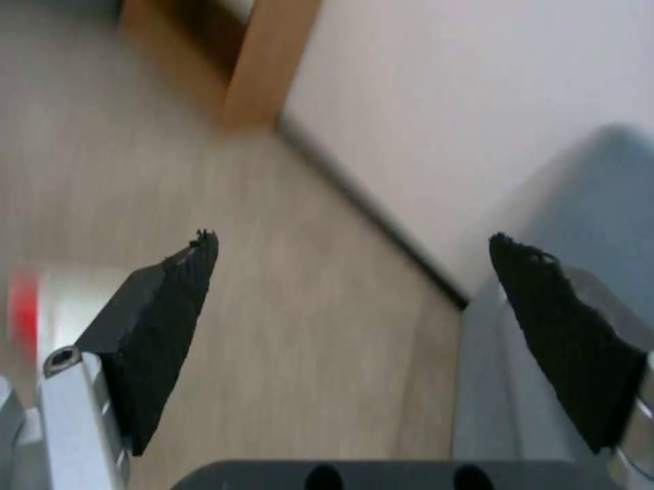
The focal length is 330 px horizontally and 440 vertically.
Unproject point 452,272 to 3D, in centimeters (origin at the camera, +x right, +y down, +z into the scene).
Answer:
(41.8, 6.7, 110.5)

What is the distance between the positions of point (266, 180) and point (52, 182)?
1.692ft

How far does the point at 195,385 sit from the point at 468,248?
89.2cm

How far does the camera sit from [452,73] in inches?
38.67

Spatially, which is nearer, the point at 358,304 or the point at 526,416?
the point at 526,416

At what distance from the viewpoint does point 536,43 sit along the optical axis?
897 millimetres

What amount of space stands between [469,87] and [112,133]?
94.3 cm

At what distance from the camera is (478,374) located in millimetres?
693

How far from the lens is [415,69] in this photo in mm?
1015

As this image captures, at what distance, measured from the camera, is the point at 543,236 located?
83.5 centimetres

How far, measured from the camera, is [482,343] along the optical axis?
745mm

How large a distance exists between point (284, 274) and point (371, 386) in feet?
0.860

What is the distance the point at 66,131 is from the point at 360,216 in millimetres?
815

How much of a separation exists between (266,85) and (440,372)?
805 mm

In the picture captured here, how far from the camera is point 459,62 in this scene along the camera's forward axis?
970mm

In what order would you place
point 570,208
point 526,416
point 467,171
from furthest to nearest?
point 467,171 → point 570,208 → point 526,416

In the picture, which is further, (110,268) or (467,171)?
(467,171)

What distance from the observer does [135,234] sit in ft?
1.927

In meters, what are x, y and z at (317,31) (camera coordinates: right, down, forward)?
(-0.032, -0.533, 1.093)

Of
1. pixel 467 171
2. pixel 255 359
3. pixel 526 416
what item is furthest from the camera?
pixel 467 171

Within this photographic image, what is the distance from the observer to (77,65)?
816 millimetres

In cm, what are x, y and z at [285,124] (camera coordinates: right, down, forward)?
(-14.9, -32.9, 119.6)

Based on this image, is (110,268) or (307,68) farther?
(307,68)
